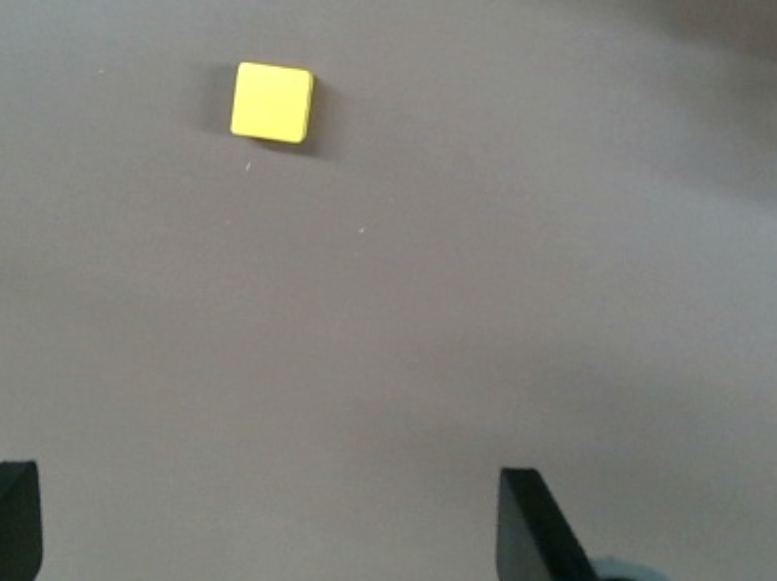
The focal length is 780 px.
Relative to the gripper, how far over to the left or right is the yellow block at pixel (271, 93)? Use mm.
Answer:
left: 24
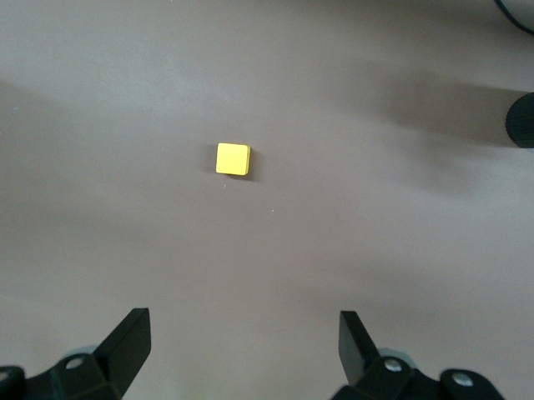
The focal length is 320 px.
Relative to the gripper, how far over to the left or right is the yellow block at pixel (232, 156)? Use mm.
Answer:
left: 46
